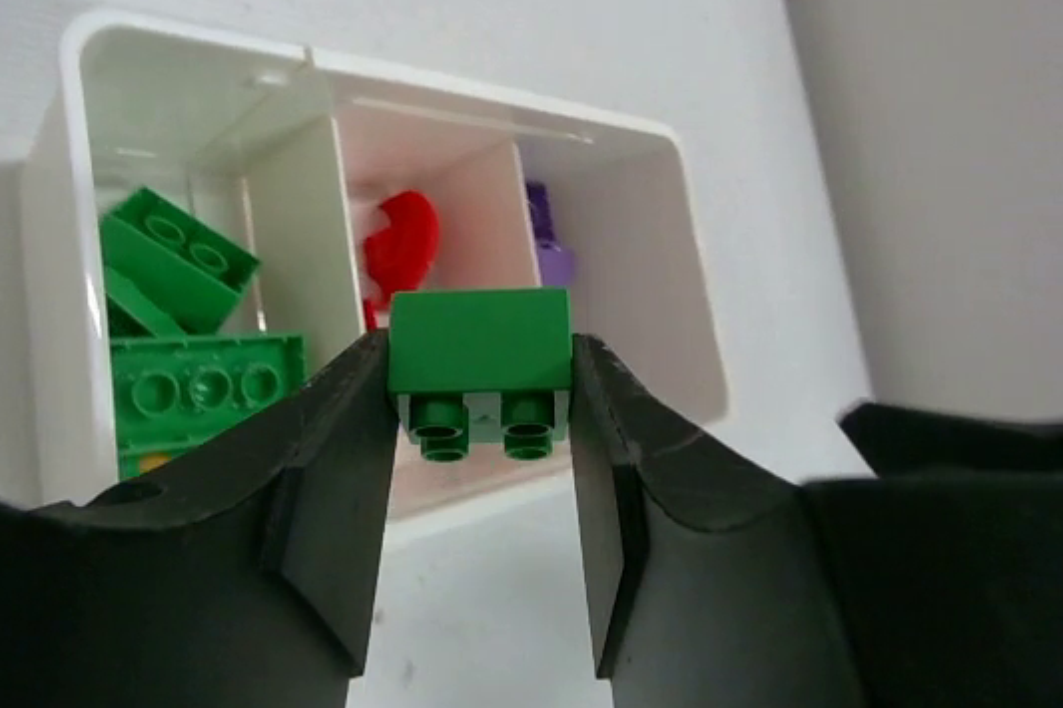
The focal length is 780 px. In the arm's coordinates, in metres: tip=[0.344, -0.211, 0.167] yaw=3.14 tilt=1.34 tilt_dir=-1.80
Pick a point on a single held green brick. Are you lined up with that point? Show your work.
Single held green brick: at (475, 342)
Where the gripper would land if lowered vertically: (496, 349)
Gap right in the image: about -0.012 m
Gap up in the image: about -0.002 m
Image right, in the arm's axes = (cos(yaw), sin(yaw)) = (cos(3.14), sin(3.14)) = (-1.000, 0.002)
Image up, in the arm's axes = (-sin(yaw), cos(yaw)) = (-0.002, -1.000)
Move = gap right * image right + gap up * image up = -0.012 * (-1.000, 0.002) + (-0.002) * (-0.002, -1.000) = (0.012, 0.002) m
Target = tip + move = (0.344, -0.211) + (0.012, 0.002) = (0.356, -0.209) m
Length of the move = sqrt(0.012^2 + 0.002^2) = 0.012 m
Lined up (within 0.02 m)? 0.012 < 0.02, so yes
